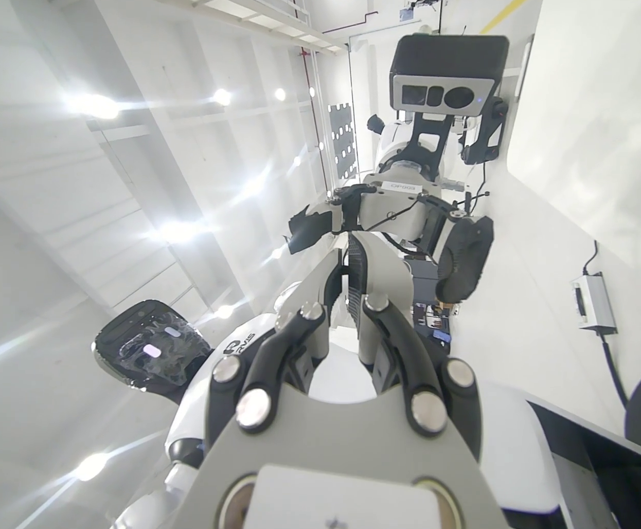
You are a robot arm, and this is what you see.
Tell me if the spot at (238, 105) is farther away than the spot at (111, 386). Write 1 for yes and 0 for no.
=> 1
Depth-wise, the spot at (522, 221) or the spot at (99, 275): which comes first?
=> spot at (522, 221)
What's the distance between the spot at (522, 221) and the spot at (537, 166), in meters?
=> 1.99
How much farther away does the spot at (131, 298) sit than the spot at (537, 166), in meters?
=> 3.67
